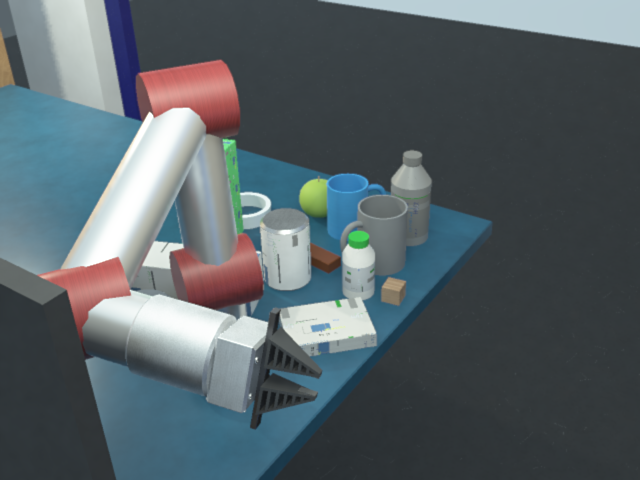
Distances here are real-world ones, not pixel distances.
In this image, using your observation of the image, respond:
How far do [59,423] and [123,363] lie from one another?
93 millimetres

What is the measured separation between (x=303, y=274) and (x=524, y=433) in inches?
47.53

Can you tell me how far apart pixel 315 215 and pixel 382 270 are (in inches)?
7.83

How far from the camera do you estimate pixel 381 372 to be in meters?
2.259

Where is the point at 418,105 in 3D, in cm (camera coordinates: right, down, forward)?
(56.3, -76.9, 412.8)

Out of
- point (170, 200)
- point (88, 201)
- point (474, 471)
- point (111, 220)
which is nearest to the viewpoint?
point (111, 220)

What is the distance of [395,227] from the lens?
1.105 meters

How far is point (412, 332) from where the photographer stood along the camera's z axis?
95.26 inches

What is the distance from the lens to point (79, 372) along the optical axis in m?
0.519

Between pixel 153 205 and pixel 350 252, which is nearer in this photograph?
pixel 153 205

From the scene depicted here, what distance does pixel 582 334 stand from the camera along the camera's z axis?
2.390 metres

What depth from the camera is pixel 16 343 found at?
0.527 meters

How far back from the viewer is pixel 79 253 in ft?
2.182

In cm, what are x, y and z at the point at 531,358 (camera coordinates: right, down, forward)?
(67.3, 37.7, 229.6)

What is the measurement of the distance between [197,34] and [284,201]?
14.493 ft

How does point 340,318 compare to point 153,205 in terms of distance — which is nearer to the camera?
point 153,205

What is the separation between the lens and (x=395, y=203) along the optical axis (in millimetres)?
1154
